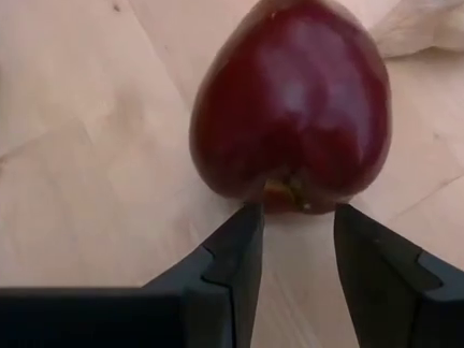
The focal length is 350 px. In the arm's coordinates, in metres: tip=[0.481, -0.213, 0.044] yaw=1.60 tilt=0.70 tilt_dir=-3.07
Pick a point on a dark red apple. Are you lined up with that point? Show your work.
Dark red apple: at (290, 101)
Where the gripper would land if it went straight down: (298, 233)
Gap right in the image ≈ -0.004 m
Gap up in the image ≈ 0.029 m
Image right, in the arm's axes = (cos(yaw), sin(yaw)) = (cos(1.60), sin(1.60)) = (-0.029, 1.000)
Image up, in the arm's axes = (-sin(yaw), cos(yaw)) = (-1.000, -0.029)
Move = gap right × image right + gap up × image up = -0.004 × (-0.029, 1.000) + 0.029 × (-1.000, -0.029) = (-0.029, -0.005) m
New position = tip + move = (0.481, -0.213) + (-0.029, -0.005) = (0.452, -0.218) m
Length of the move = √((-0.029)² + (-0.005)²) = 0.029 m
Lined up (within 0.02 m)? 0.029 ≥ 0.02, so no
